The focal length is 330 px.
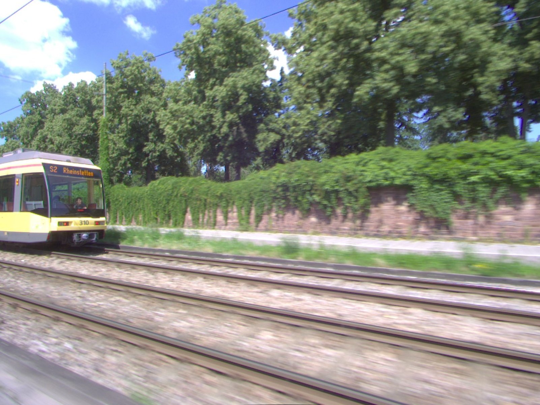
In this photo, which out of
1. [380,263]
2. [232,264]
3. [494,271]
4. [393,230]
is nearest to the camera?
[494,271]

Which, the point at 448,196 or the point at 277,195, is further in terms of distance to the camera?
the point at 277,195

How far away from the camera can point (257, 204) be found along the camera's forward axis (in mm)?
16890

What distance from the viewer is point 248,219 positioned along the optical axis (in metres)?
17.4

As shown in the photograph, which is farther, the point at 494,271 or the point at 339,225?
the point at 339,225

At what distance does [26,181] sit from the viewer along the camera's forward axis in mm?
11384

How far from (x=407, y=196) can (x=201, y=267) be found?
793cm

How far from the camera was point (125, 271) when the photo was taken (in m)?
8.17

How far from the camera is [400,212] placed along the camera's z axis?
12.5 metres

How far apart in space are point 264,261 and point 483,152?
811 centimetres

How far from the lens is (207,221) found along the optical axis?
19.5 m

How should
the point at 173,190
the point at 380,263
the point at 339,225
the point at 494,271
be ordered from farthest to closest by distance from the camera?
the point at 173,190, the point at 339,225, the point at 380,263, the point at 494,271

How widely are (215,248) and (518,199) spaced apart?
1001 centimetres

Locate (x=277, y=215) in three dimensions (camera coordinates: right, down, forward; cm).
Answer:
(38, 64, 1630)

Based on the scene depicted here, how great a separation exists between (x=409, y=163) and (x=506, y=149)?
9.80 feet

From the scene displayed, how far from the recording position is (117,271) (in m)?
8.14

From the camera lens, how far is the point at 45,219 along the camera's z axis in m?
10.9

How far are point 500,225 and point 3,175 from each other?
17.6 metres

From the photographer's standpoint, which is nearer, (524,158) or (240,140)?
(524,158)

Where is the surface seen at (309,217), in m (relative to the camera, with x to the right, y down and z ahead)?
(1.85, 0.67, 15.12)

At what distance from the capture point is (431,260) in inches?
294

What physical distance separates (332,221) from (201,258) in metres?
6.77

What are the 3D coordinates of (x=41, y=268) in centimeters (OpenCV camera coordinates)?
(-557, 154, 826)
